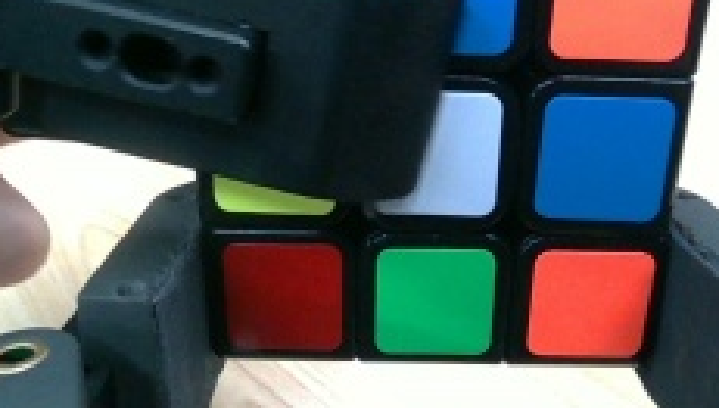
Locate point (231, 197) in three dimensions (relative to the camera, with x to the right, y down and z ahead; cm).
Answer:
(-1.5, -0.1, 8.2)

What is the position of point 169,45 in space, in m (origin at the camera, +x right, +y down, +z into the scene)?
(-0.018, -0.015, 0.063)

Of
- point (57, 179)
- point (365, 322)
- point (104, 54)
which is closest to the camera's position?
point (104, 54)

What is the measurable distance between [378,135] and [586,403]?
144 millimetres

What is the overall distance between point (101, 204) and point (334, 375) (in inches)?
5.47

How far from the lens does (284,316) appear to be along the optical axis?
8.8 centimetres

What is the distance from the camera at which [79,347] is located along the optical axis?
67 mm

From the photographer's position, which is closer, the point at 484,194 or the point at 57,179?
the point at 484,194

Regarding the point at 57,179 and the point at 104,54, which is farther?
the point at 57,179

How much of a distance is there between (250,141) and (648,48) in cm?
4.4

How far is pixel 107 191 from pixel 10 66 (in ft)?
0.787

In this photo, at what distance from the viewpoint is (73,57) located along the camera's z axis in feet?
0.202

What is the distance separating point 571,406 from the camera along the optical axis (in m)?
0.185

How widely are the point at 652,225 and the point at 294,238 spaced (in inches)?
1.70

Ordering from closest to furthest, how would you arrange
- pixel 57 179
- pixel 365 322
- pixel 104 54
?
pixel 104 54
pixel 365 322
pixel 57 179

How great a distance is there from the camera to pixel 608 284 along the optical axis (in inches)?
3.31

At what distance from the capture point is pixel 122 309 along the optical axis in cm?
6.8

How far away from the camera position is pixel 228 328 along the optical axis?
0.089 meters

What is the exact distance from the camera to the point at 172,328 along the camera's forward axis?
0.074 metres

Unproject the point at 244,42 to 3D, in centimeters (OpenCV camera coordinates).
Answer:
(-1.0, -1.4, 6.0)

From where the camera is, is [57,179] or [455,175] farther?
[57,179]

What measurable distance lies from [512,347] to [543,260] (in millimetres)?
29

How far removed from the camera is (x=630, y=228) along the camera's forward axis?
0.081 metres
